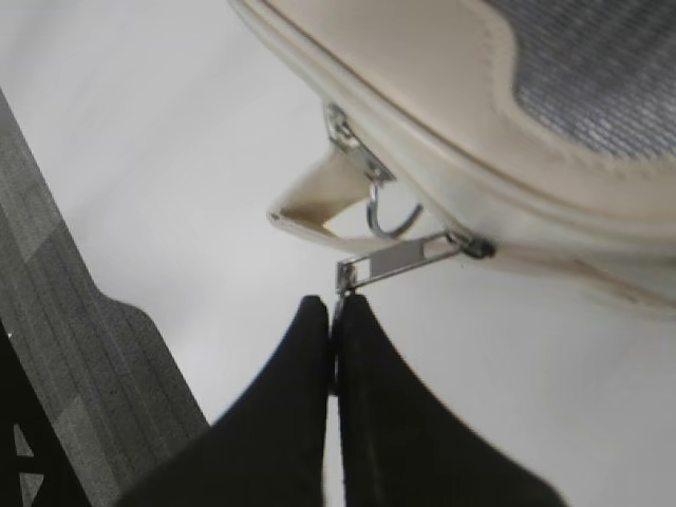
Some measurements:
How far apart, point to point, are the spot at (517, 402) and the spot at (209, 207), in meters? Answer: It's about 0.206 m.
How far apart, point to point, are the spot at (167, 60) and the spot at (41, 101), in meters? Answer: It's about 0.146 m.
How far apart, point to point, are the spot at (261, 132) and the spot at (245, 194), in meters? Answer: It's about 0.040 m.
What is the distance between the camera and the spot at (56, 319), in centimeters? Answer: Estimated at 143.6 cm.
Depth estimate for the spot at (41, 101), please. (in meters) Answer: 0.446 m.
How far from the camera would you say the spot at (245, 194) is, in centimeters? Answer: The camera is 31.0 cm from the spot at (245, 194).
